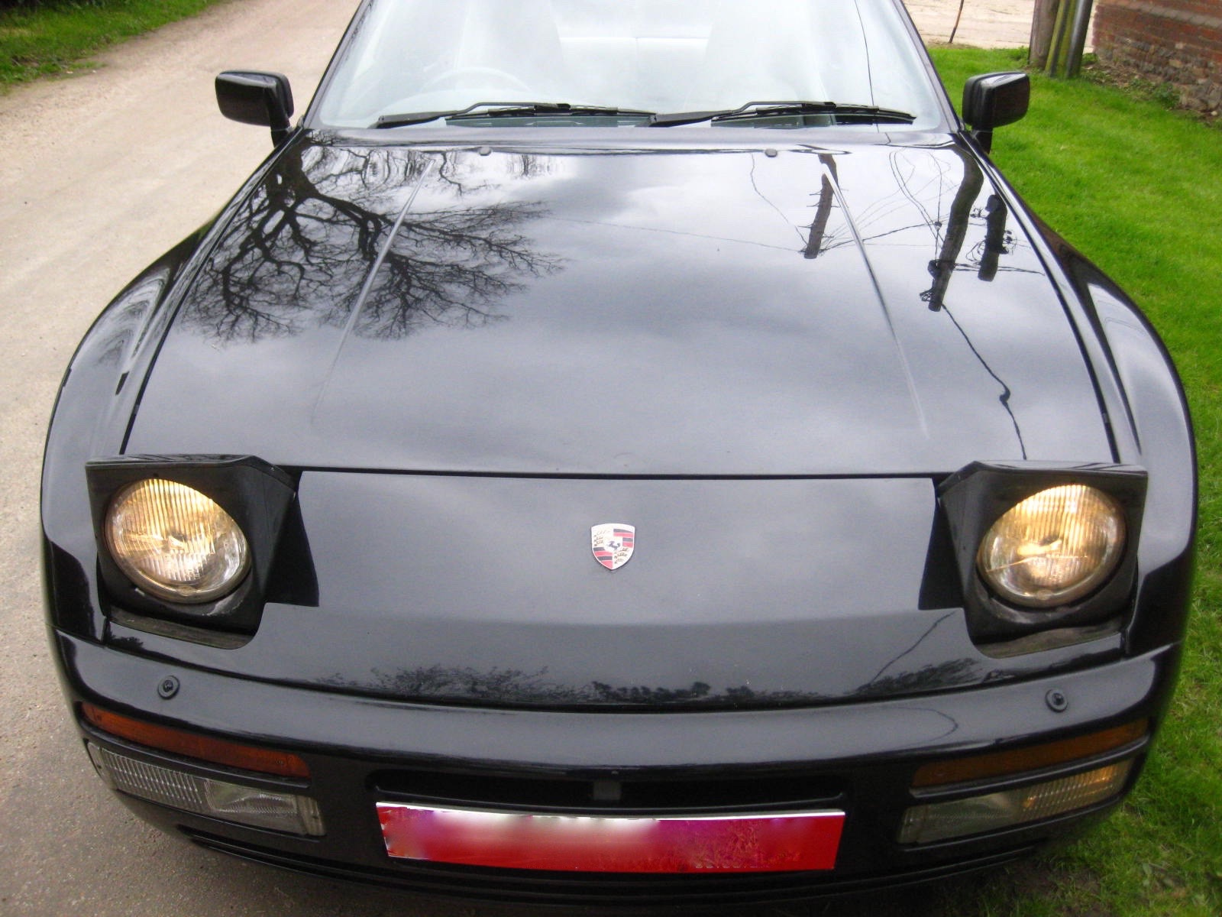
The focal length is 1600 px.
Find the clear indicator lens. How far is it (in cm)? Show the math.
Location: (208, 794)
Edges: (93, 764), (321, 823)
Size in pixels = √((321 - 93)² + (823 - 764)²) = 236 px
Physical size ≈ 29.2 cm
Distance = focal length · physical size / size in pixels = 1600 · 29.2 / 236 = 198.0 cm
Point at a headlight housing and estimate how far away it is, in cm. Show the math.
Location: (191, 542)
Edges: (95, 529), (308, 559)
Size in pixels = √((308 - 95)² + (559 - 529)²) = 215 px
Physical size ≈ 26.1 cm
Distance = focal length · physical size / size in pixels = 1600 · 26.1 / 215 = 194.2 cm
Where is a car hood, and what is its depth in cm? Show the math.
Location: (625, 315)
Edges: (177, 315), (1065, 315)
Size in pixels = 1065 - 177 = 888 px
Physical size ≈ 124.4 cm
Distance = focal length · physical size / size in pixels = 1600 · 124.4 / 888 = 224.1 cm
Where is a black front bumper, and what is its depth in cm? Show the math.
Location: (621, 762)
Edges: (82, 727), (1134, 779)
Size in pixels = √((1134 - 82)² + (779 - 727)²) = 1053 px
Physical size ≈ 124.7 cm
Distance = focal length · physical size / size in pixels = 1600 · 124.7 / 1053 = 189.5 cm
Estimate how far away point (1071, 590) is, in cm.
194.6
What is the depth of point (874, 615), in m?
1.895
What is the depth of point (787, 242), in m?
2.430
